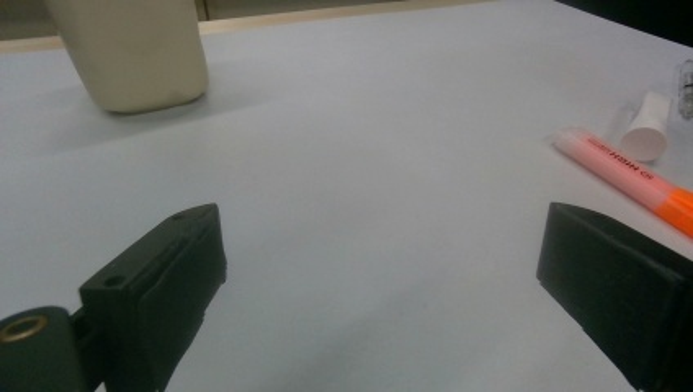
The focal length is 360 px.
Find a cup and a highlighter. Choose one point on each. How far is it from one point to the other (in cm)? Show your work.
Cup: pixel (134, 54), depth ≈ 23.5 cm
Highlighter: pixel (630, 175), depth ≈ 23.2 cm
Offset across the image ≈ 33.8 cm
Depth offset = 23.5 − 23.2 = 0.3 cm
Distance = √(offset across the image² + depth offset²) = √(33.8² + 0.3²) = 33.8 cm
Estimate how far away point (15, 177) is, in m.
0.210
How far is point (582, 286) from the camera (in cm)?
7.9
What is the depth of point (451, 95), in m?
0.320
